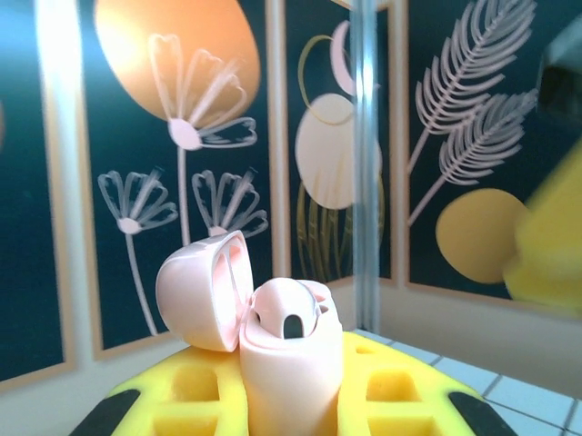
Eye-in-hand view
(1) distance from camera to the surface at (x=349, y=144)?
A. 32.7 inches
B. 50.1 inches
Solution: A.
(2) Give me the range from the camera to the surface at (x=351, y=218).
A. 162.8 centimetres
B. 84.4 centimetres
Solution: B.
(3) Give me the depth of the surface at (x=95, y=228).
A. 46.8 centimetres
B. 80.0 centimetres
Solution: A.
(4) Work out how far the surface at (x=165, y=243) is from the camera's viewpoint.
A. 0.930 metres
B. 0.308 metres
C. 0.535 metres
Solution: C.
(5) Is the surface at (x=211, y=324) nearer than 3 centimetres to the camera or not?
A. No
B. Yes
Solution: A.
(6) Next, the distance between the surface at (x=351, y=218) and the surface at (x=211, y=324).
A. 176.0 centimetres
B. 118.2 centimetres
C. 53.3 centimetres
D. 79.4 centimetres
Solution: D.
